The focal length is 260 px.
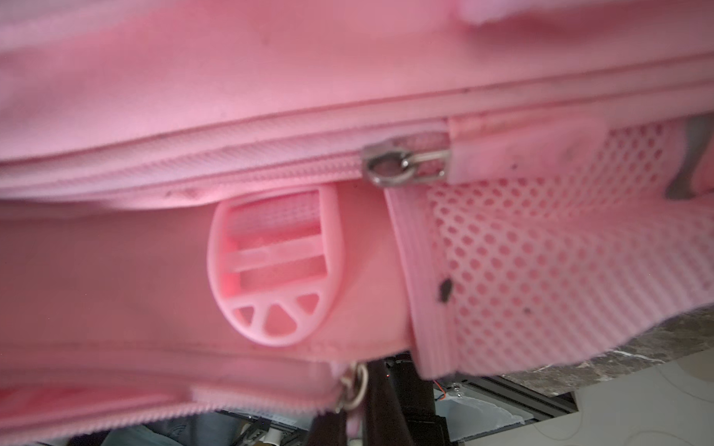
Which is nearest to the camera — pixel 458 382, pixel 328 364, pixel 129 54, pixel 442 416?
pixel 129 54

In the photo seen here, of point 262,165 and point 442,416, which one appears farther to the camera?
point 442,416

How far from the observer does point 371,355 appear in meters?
0.080

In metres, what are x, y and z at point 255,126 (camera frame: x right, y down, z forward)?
(-0.024, -0.021, 0.060)

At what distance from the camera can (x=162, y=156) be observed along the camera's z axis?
0.206ft

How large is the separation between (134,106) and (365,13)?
2.28 inches

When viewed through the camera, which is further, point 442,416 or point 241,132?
point 442,416

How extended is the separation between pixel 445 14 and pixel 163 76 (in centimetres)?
6.4

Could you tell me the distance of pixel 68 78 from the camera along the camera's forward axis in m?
0.061

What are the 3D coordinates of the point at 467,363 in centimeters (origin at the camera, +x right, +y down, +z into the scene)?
(3.6, 4.3, 8.4)

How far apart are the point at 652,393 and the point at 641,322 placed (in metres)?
0.497

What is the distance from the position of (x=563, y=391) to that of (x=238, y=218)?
553mm

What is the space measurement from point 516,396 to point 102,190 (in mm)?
552

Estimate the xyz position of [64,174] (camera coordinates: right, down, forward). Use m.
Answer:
(-0.074, -0.011, 0.065)

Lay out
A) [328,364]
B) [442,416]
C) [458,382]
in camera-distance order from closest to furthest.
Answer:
[328,364] < [442,416] < [458,382]

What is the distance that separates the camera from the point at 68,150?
6.4 centimetres

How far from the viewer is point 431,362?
0.082m

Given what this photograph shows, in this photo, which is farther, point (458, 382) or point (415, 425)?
point (458, 382)

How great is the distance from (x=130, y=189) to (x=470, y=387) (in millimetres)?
482

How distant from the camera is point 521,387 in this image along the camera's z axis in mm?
406

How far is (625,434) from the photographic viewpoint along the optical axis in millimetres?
387

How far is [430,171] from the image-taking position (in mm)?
61

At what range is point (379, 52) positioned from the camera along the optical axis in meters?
0.055
